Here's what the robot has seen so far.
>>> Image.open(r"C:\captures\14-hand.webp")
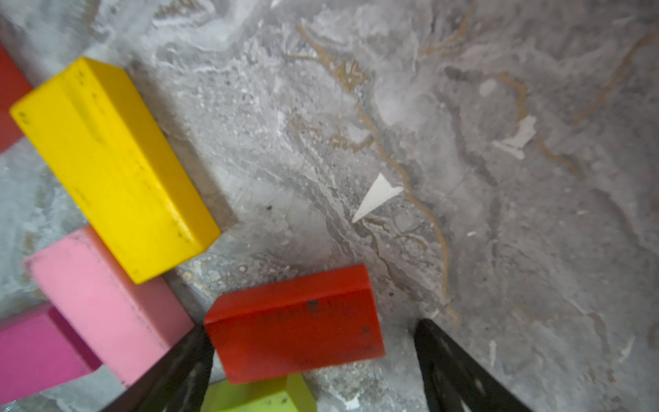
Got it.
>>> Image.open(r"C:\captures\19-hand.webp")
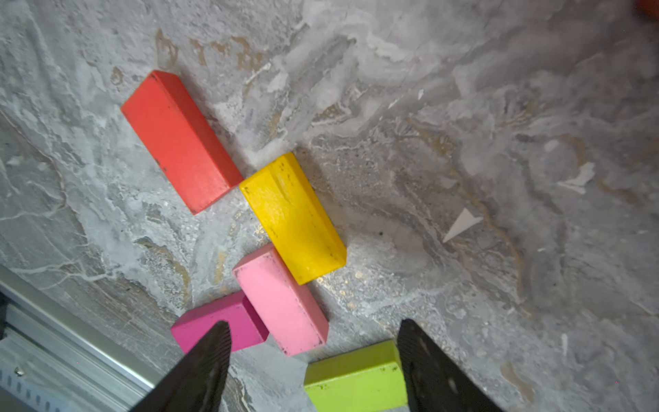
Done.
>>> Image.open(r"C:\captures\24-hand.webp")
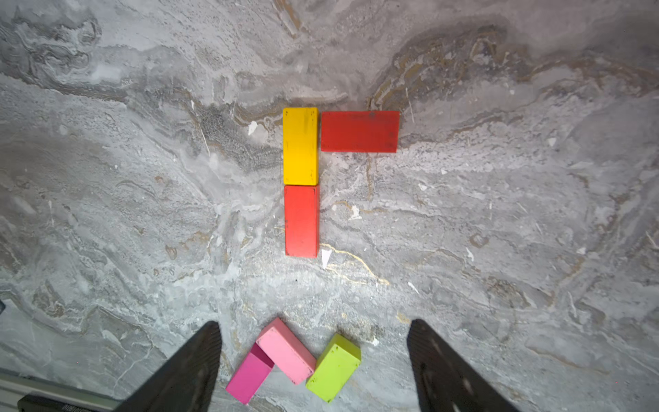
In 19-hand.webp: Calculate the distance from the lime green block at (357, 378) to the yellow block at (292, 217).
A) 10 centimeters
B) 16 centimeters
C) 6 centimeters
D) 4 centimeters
A
